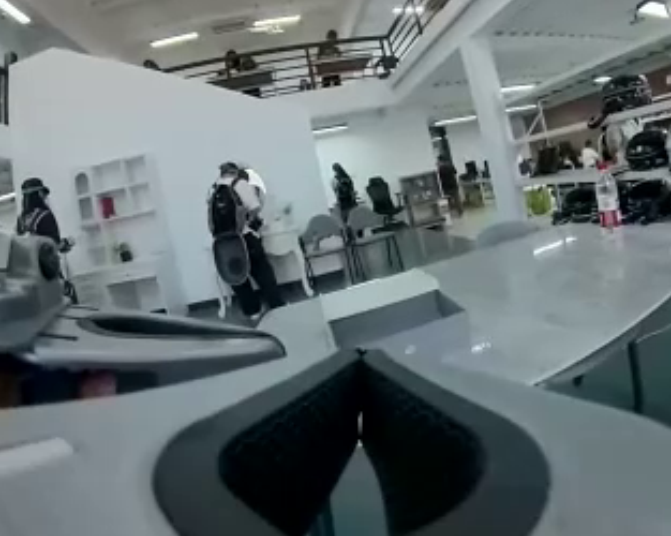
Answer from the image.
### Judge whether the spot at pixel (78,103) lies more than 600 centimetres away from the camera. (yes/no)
No.

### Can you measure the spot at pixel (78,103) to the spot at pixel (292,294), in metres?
I'd say 3.330 metres.

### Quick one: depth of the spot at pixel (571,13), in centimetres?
That's 239.4 centimetres.

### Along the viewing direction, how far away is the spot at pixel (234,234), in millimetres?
2793 millimetres or so.

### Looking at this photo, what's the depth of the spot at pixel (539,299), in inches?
23.8 inches, roughly.

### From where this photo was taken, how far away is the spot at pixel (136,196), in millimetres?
The depth is 3269 millimetres.

